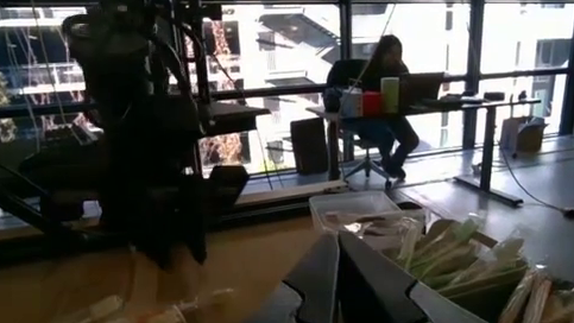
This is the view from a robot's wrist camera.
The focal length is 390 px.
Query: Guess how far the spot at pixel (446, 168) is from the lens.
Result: 370.1 centimetres.
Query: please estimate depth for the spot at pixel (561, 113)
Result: 448.6 centimetres.
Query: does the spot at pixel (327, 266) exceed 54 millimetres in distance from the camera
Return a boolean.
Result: True
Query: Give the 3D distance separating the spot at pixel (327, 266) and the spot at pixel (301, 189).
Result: 77.4 centimetres.
